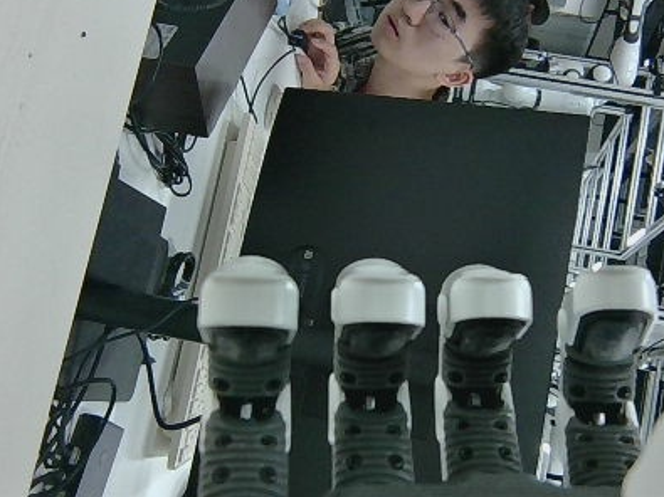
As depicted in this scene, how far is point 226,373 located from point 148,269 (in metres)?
0.545

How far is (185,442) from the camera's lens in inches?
37.20

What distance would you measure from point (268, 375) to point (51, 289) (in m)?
0.336

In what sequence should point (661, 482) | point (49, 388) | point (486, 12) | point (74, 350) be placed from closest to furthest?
point (661, 482) → point (49, 388) → point (74, 350) → point (486, 12)

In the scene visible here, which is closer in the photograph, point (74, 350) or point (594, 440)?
point (594, 440)

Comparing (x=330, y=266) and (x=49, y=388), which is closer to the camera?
(x=49, y=388)

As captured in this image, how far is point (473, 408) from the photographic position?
0.192 metres

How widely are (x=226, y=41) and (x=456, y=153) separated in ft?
0.766

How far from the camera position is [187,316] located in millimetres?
653

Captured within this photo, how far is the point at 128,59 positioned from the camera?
53.3 cm

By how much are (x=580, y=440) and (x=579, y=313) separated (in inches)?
1.22

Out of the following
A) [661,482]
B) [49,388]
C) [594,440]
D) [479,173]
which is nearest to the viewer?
[661,482]

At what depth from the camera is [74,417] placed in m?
0.713

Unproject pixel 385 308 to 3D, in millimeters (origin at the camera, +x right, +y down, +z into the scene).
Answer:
(13, 14, 185)

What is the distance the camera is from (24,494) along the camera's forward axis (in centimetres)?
49.6

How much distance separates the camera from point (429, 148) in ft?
2.428

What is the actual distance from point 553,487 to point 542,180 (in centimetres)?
62.9

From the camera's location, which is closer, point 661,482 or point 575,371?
point 661,482

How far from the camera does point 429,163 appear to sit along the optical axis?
2.412ft

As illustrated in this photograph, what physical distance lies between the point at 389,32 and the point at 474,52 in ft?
0.428

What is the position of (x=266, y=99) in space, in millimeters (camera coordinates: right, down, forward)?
(-85, -196, 1041)

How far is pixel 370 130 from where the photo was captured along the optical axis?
2.501 ft

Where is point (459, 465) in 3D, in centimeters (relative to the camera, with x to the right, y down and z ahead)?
(3.2, 5.4, 19.1)
